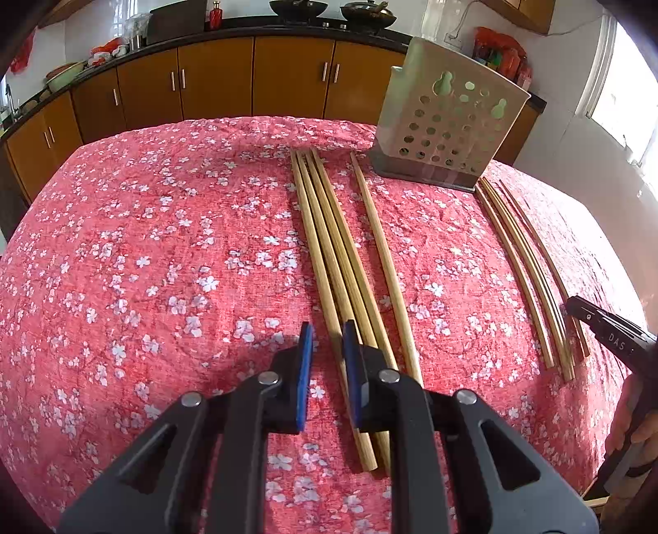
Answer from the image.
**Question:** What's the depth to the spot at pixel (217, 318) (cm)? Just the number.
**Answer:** 13.1

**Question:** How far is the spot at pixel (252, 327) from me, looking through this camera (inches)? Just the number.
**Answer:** 5.2

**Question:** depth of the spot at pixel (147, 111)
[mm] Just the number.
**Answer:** 906

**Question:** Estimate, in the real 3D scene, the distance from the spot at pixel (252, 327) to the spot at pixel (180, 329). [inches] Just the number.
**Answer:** 1.7

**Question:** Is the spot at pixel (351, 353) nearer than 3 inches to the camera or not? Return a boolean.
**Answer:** False

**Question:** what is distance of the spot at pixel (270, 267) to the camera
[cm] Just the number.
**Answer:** 15.8

